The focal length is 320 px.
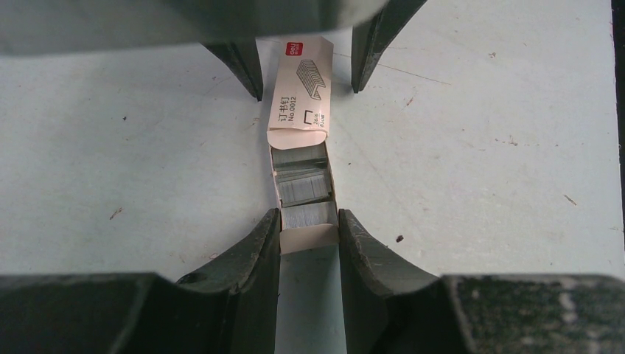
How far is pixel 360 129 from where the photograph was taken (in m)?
0.172

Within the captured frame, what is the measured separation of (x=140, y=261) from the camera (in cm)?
14.8

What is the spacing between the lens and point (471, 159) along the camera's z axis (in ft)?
0.547

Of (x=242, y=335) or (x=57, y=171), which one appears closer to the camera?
(x=242, y=335)

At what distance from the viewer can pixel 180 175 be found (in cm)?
16.2

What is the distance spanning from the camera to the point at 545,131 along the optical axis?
173 mm

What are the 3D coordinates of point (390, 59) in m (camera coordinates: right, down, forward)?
(0.046, -0.071, 0.188)

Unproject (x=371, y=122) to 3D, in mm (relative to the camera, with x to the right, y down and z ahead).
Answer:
(31, -30, 174)

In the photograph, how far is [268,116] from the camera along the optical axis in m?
0.174

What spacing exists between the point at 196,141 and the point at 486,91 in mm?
166

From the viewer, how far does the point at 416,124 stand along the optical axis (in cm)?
17.4

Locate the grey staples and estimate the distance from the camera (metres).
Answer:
[302, 188], 0.152 metres

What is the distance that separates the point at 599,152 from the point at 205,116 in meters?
0.214

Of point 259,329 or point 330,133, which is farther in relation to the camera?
point 330,133

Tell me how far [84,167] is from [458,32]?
22.8cm

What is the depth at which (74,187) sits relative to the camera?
15.9 centimetres

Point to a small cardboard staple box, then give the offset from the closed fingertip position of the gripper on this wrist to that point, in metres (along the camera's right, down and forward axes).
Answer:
[301, 88], offset (-0.005, -0.061, 0.005)

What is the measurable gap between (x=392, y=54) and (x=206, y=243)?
0.149 m
